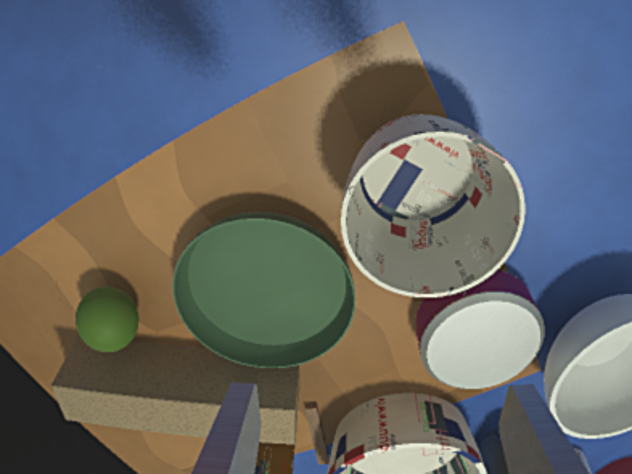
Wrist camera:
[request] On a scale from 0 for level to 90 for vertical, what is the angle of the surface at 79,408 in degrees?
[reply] 0°
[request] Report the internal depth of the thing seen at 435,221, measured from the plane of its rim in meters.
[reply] 0.06 meters
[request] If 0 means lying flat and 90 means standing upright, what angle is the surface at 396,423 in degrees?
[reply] 83°
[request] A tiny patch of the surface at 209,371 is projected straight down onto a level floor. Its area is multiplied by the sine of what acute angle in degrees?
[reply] 0°
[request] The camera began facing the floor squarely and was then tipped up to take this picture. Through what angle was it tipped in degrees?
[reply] 30°
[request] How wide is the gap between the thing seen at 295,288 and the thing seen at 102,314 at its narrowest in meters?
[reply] 0.03 meters
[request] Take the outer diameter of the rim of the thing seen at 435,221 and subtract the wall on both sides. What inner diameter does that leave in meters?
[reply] 0.08 meters
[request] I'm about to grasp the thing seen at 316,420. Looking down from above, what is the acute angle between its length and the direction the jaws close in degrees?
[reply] 83°
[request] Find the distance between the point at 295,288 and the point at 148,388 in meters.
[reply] 0.12 meters
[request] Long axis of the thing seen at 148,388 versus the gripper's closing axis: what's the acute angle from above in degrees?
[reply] 3°
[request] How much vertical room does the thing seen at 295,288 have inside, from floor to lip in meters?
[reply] 0.02 meters
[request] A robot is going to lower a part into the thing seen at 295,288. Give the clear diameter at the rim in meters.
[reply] 0.11 meters
